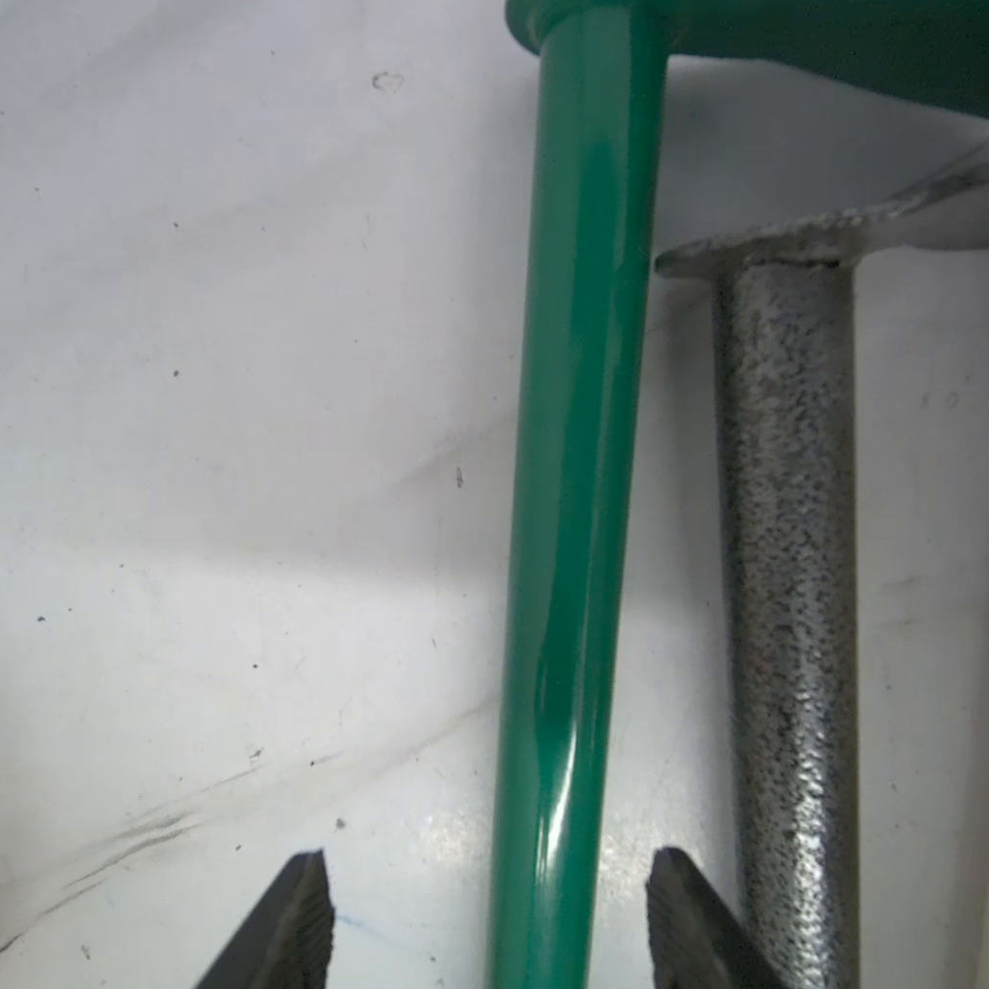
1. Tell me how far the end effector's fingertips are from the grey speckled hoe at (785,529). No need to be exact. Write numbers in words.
seven centimetres
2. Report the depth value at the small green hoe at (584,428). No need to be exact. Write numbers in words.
eleven centimetres
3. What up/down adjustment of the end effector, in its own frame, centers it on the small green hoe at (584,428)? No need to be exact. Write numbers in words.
five centimetres up
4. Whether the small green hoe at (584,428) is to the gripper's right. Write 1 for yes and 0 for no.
1
